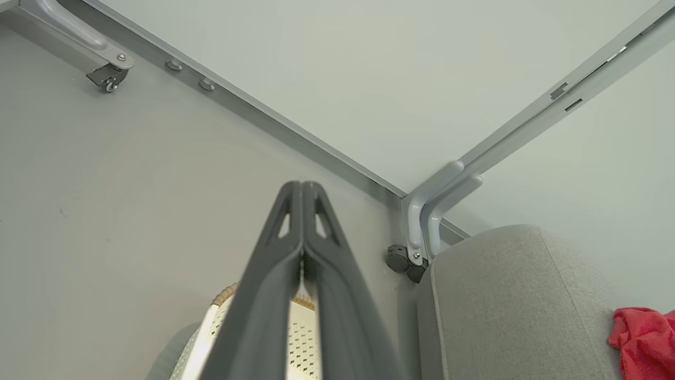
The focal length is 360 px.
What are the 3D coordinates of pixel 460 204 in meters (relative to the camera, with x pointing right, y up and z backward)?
(0.326, -0.035, -0.999)

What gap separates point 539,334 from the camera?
21.53 inches

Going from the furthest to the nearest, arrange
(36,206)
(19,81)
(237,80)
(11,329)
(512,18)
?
(237,80) > (512,18) > (19,81) > (36,206) > (11,329)

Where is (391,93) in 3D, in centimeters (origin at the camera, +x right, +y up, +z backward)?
(11.6, 21.2, -78.2)

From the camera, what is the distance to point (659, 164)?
887mm

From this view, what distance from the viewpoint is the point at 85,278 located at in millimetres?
454

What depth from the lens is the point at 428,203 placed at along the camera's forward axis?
39.01 inches

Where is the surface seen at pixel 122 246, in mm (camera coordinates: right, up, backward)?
(-329, -87, -510)

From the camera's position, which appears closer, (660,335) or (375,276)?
(660,335)

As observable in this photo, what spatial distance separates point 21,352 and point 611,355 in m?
0.74

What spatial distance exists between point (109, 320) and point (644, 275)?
4.689 feet

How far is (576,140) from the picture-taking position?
0.85 metres

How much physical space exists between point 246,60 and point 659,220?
1129 millimetres

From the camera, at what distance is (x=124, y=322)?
1.506 feet

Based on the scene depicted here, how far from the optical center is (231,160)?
0.75m

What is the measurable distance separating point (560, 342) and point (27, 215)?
0.77 m

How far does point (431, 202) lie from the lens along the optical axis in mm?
989

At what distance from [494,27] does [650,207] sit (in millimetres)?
676

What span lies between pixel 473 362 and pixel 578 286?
20.0cm

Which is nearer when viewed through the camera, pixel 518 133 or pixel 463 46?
pixel 463 46

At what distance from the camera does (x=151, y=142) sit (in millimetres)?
646

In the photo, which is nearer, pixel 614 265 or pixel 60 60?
pixel 60 60

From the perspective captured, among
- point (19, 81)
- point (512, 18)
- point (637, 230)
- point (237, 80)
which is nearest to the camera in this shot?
point (19, 81)
